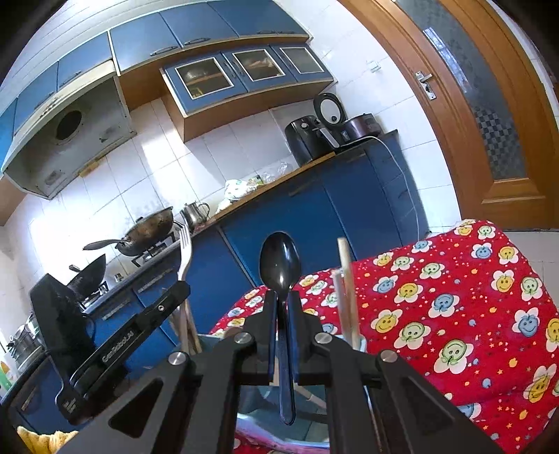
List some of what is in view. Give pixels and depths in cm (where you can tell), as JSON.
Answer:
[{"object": "air fryer", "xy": [307, 140], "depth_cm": 107.5}, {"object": "black spoon", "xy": [280, 265], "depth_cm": 13.2}, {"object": "wok", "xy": [150, 227], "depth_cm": 74.8}, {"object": "chopstick", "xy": [345, 279], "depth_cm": 9.9}, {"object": "clear glass holder", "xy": [279, 412]}]

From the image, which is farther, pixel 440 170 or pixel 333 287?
pixel 440 170

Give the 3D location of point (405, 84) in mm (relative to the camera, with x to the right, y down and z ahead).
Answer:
(744, -936, 842)

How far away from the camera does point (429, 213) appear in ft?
4.07

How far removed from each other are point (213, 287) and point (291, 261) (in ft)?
2.10

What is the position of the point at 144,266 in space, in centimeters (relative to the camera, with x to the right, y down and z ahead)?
(-44.5, 8.0, 60.3)

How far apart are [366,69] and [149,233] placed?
1554mm

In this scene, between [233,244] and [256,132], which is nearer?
[233,244]

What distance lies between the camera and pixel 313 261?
2.861 ft

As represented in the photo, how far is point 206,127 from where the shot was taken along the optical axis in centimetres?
107.6

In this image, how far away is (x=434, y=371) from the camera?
0.13m

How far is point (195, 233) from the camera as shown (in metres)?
0.67

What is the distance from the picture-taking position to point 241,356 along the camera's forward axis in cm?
7.1

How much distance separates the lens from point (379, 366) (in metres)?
0.06

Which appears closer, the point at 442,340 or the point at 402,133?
the point at 442,340

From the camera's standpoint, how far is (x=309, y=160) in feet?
3.70

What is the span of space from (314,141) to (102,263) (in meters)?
1.25

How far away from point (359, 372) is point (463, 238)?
33.0 centimetres
